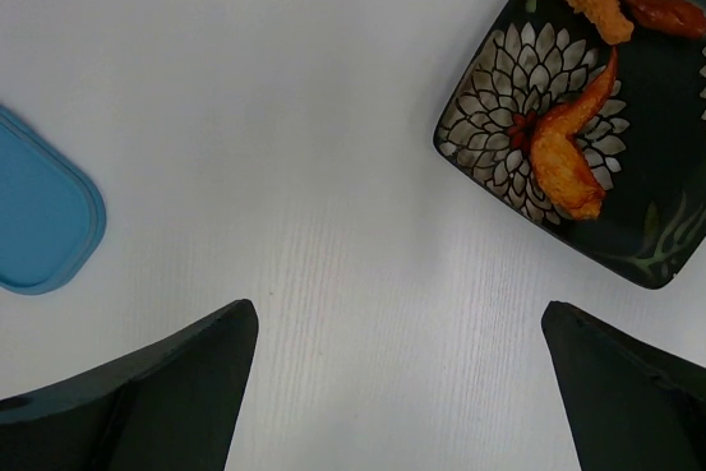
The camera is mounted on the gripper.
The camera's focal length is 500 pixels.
- To put the blue lid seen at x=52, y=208 where the black flower-patterned plate seen at x=693, y=112 is, should it go right or left in the photo?
A: right B: left
- A
- in the photo, does the blue lid have to go down or up to get to the black flower-patterned plate seen at x=693, y=112?
A: up B: down
- A
- Would the fingertips move past the blue lid with the gripper advancing 26 cm?
A: Yes B: No
- A
